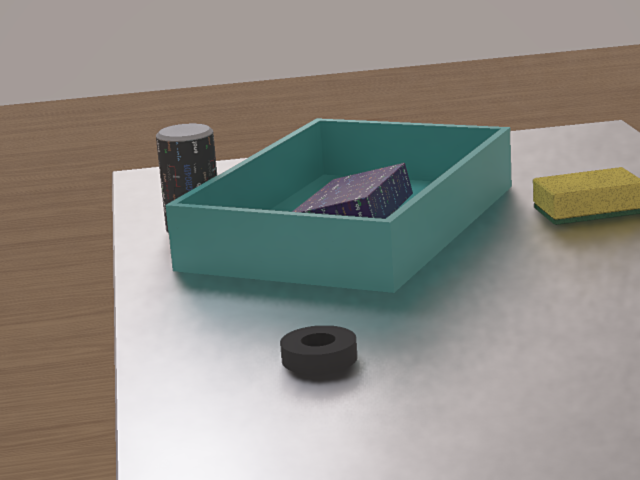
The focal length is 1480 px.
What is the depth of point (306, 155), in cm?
187.0
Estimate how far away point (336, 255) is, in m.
1.516
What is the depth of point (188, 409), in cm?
126.7
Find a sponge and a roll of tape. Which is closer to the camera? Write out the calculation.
Sponge: pixel (587, 195), depth ~ 166.7 cm
Roll of tape: pixel (318, 349), depth ~ 132.4 cm
Depths: 132.4 < 166.7
Closer to the camera: roll of tape
